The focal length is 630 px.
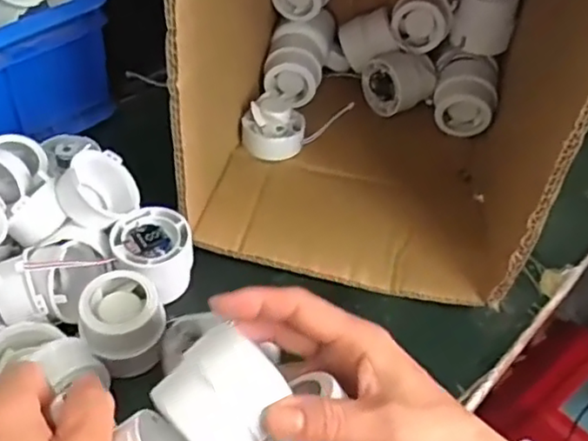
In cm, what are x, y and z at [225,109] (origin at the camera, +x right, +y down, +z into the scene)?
(-5.7, -9.2, 51.8)

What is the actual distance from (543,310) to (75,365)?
32.5cm

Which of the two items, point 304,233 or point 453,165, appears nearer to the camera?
point 304,233

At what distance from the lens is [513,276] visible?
417 millimetres

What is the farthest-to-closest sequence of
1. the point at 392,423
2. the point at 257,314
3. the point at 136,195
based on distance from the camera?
the point at 136,195 → the point at 257,314 → the point at 392,423

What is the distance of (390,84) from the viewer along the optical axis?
58.1cm

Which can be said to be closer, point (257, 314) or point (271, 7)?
point (257, 314)

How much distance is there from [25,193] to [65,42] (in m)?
0.15

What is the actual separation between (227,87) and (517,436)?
2.869 feet

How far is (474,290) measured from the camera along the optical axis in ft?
1.48

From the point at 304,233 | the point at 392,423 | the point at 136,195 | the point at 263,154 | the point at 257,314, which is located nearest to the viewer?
the point at 392,423

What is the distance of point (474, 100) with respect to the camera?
556 mm

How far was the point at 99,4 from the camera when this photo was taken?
0.49 metres

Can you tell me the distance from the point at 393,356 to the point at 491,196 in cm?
25.1

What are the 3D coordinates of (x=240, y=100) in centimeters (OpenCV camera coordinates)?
(-4.7, -10.6, 55.4)

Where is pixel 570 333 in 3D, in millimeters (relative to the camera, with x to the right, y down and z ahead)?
(453, 186, 1063)

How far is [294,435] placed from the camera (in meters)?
0.28

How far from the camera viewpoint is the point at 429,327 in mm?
442

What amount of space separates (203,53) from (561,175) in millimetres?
232

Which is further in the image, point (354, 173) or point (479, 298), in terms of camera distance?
point (354, 173)

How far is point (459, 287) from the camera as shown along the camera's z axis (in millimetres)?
454

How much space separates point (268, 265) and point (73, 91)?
0.746 ft

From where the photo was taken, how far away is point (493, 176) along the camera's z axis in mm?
541
